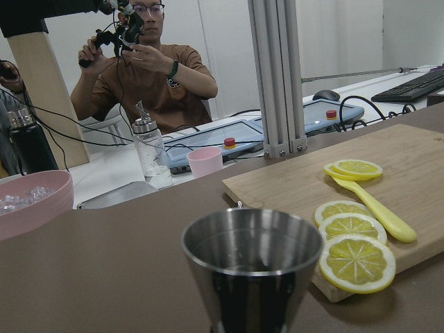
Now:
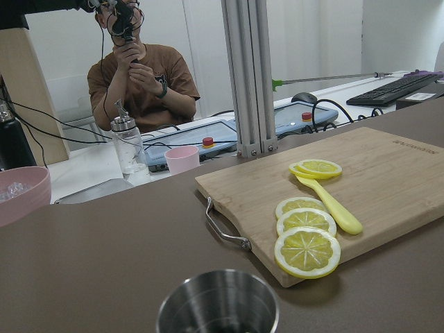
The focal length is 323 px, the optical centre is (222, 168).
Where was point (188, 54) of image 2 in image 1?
[204, 53]
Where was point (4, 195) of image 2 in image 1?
[27, 200]
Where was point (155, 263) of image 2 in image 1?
[187, 273]
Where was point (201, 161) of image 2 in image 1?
[224, 163]
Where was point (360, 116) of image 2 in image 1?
[390, 113]
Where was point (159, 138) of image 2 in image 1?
[179, 139]
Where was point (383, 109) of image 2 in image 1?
[415, 105]
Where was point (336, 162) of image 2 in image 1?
[374, 162]
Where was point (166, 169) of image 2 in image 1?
[188, 171]
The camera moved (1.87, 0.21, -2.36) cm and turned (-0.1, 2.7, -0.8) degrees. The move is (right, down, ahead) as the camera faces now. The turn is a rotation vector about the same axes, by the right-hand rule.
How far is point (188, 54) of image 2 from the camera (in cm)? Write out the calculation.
In image 1: (204, 53)
Lens distortion: small
With the camera's turn undone = (204, 53) rotated by (0.1, -2.7, 0.8) degrees = (190, 52)
Parallax in x = 190 − 188 = 2 px, too small to triangulate
Depth ≈ 240.2 cm
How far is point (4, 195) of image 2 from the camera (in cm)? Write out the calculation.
In image 1: (27, 200)
Lens distortion: small
With the camera's turn undone = (27, 200) rotated by (0.1, -2.7, 0.8) degrees = (5, 197)
Parallax in y = 197 − 195 = 2 px, too small to triangulate
Depth ≈ 65.2 cm
